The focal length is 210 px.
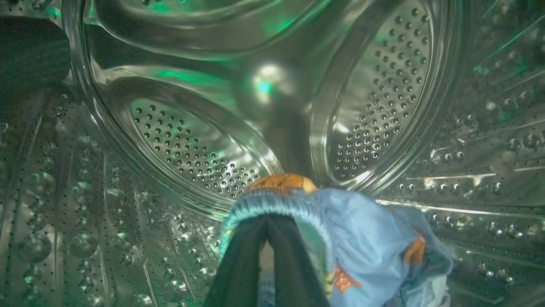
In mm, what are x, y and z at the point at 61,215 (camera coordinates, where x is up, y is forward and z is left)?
(-60, 185, 195)

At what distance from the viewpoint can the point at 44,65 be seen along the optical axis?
0.174m

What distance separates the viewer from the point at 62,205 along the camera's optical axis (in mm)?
188

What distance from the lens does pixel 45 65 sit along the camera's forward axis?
175mm

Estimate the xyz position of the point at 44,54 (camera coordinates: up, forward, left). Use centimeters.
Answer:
(8.5, 17.1, 20.1)

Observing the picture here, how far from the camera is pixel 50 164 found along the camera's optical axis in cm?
18.6

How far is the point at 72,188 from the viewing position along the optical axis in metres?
0.199

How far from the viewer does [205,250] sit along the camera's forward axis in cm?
27.6

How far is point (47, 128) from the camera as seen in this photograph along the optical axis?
7.26 inches

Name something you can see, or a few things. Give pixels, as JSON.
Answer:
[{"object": "clothes", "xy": [365, 230]}]

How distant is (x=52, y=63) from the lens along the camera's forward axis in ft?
0.587
